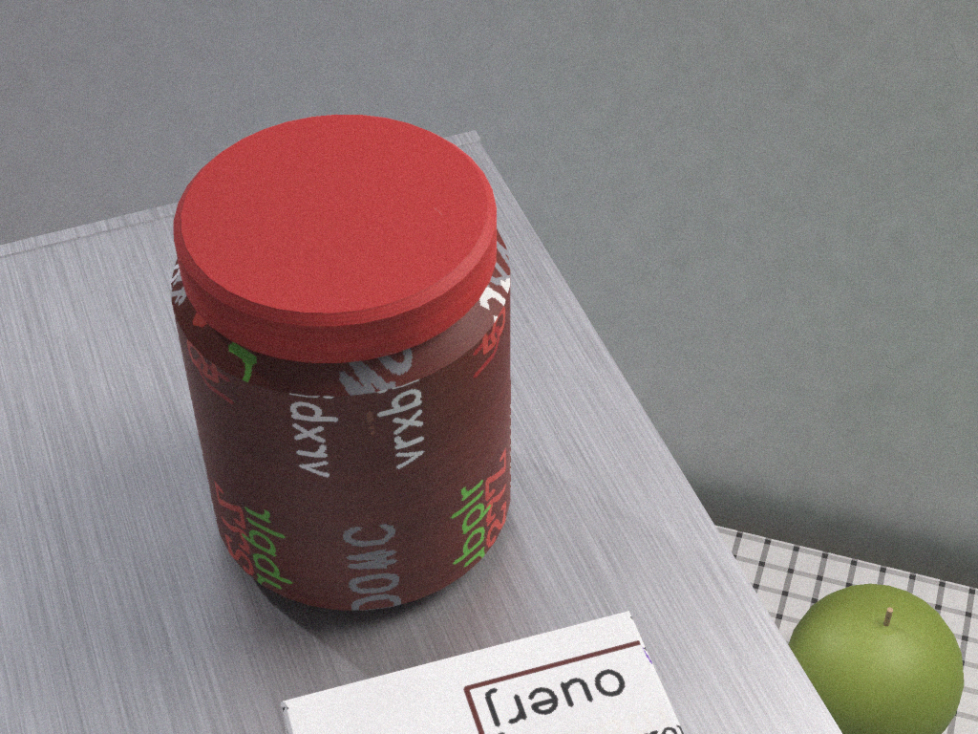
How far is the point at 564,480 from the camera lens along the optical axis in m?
0.449

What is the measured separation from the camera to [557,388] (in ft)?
1.553

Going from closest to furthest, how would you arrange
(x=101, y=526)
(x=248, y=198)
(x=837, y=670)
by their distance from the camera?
(x=248, y=198), (x=101, y=526), (x=837, y=670)

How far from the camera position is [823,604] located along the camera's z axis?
72.1cm

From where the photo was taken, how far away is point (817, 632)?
27.91 inches

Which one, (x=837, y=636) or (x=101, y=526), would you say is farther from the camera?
(x=837, y=636)

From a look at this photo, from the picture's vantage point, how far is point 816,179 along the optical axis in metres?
0.687

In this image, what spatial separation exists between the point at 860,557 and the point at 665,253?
0.210m

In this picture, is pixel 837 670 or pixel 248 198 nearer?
pixel 248 198

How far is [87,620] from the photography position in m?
0.418

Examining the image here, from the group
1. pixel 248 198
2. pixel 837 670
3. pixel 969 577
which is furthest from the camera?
pixel 969 577

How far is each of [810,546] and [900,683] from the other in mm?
166

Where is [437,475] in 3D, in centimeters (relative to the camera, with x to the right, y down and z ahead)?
(-1.2, 2.5, 38.6)

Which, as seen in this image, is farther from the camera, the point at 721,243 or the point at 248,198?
the point at 721,243

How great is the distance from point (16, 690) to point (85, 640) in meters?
0.020

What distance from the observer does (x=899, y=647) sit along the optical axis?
69.3 cm

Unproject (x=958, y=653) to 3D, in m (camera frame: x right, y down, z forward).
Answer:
(0.201, 0.123, 0.709)

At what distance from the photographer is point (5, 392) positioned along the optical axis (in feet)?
1.557

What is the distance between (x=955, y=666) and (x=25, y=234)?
51.4 centimetres

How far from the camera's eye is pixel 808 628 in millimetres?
714

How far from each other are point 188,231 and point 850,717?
1.415ft

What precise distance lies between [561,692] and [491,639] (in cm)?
9.6

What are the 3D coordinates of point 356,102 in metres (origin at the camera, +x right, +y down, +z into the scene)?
(-0.059, -0.118, 0.738)
